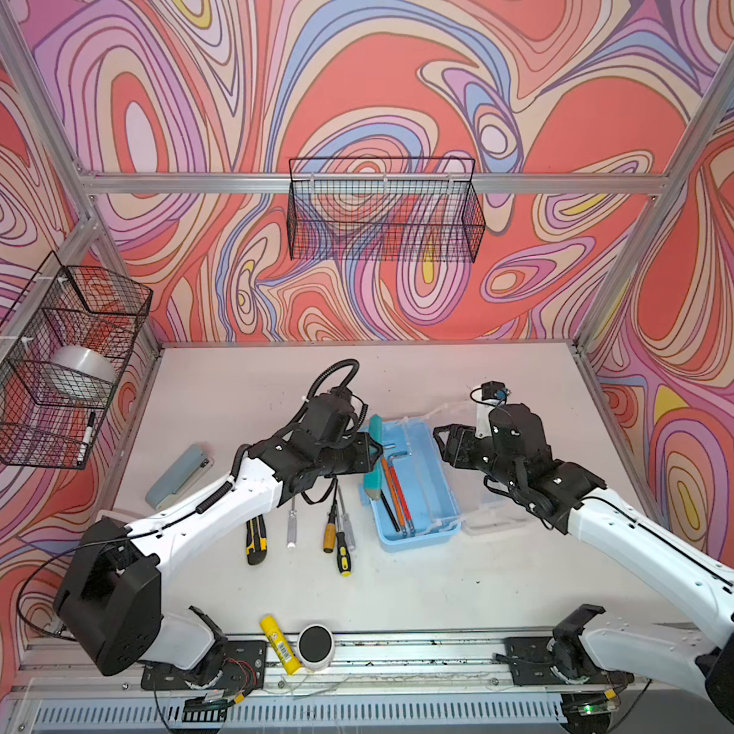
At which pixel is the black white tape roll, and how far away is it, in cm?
(316, 643), 72.3 cm
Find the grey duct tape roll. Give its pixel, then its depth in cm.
(86, 359), 75.1 cm
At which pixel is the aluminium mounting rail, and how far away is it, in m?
(341, 684), 0.737 m
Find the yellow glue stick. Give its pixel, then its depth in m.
(287, 651), 0.742 m
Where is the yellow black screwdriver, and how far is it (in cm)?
(344, 555), 85.1 cm
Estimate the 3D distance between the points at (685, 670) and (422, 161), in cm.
91.3
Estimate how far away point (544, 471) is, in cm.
62.2
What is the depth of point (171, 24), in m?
0.747
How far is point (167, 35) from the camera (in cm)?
75.7
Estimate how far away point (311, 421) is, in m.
0.630
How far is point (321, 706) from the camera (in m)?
0.710
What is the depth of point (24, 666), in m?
0.754
